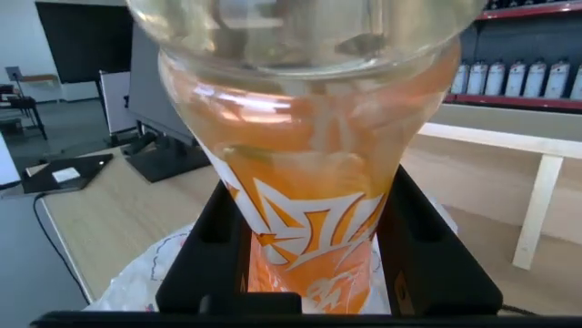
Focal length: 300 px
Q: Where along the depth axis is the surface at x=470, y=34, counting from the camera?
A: Its depth is about 181.0 cm.
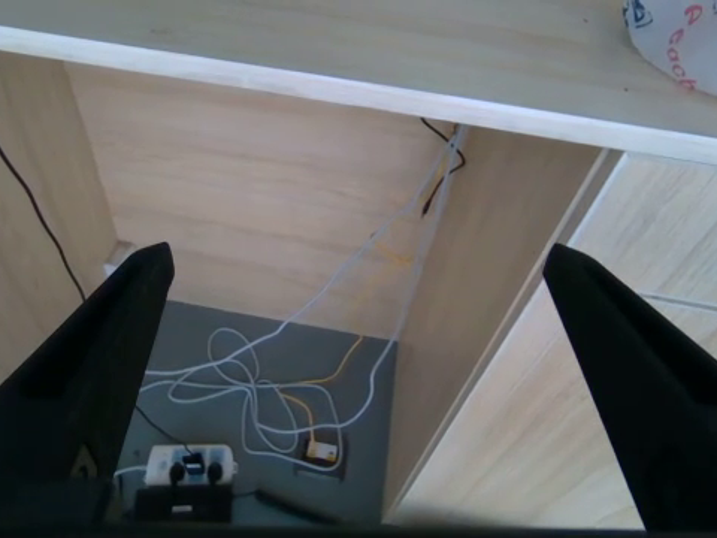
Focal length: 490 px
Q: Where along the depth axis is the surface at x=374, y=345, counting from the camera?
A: Its depth is about 131.6 cm.
